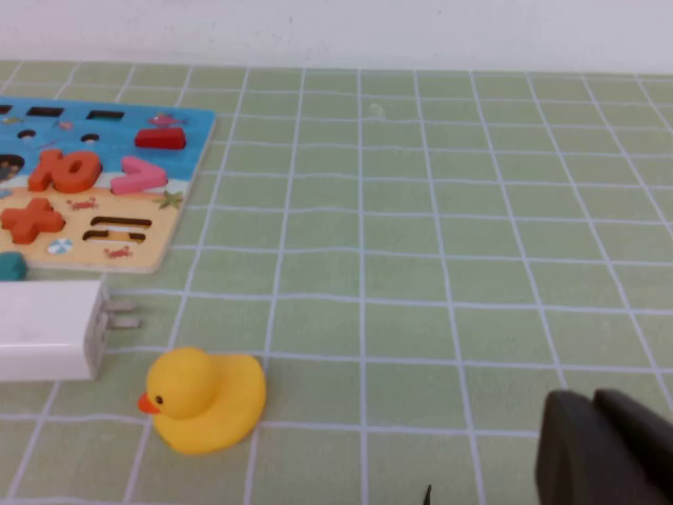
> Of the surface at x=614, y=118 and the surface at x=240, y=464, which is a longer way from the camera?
The surface at x=614, y=118
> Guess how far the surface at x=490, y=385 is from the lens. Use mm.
Approximately 331 millimeters
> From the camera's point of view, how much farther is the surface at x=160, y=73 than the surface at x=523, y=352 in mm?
Approximately 205 millimeters
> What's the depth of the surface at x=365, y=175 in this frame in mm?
Approximately 460 millimeters
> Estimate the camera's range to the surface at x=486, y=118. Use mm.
Approximately 526 millimeters
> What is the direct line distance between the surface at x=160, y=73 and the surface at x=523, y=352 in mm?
Approximately 388 millimeters
